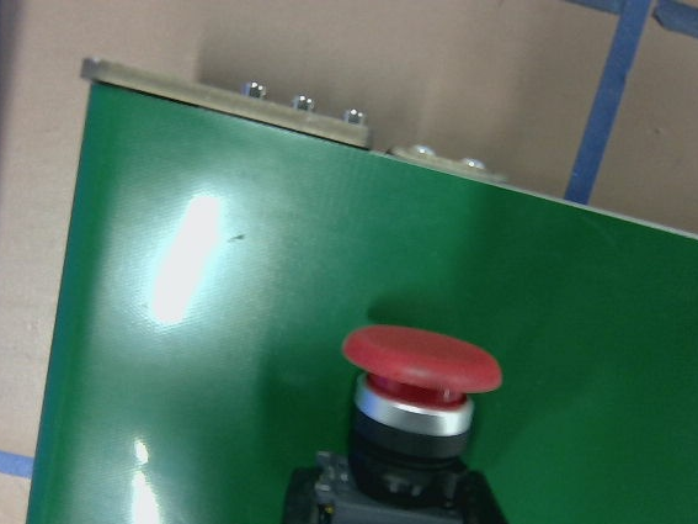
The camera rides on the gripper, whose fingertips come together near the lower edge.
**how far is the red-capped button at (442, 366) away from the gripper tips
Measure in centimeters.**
About 4.9cm straight-line.

